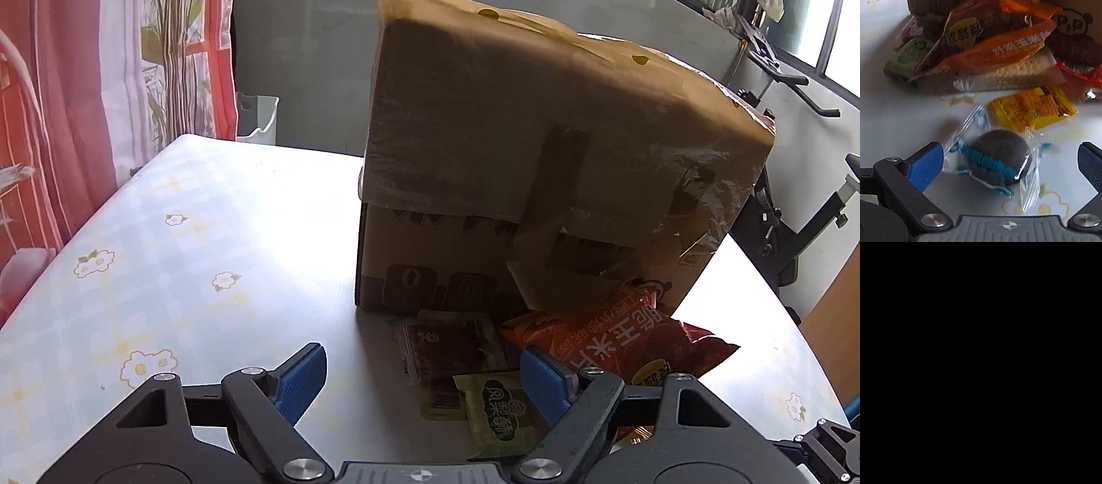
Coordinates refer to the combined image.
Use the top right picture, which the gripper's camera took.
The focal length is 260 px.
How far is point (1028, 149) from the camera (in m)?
0.18
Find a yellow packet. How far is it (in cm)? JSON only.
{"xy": [1032, 109], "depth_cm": 21.9}
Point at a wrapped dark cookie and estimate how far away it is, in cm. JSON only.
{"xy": [1001, 158], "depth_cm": 16.6}
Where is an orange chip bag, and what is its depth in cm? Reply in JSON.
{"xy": [994, 37], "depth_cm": 18.5}
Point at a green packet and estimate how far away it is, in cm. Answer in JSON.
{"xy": [907, 57], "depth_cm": 25.7}
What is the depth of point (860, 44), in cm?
30.6
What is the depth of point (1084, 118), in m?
0.23
